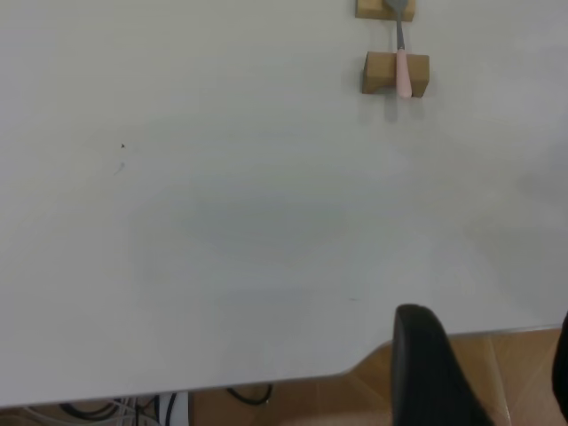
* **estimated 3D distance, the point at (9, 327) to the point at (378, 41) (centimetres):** 45.4
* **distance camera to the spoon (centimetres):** 54.0
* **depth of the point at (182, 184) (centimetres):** 52.1
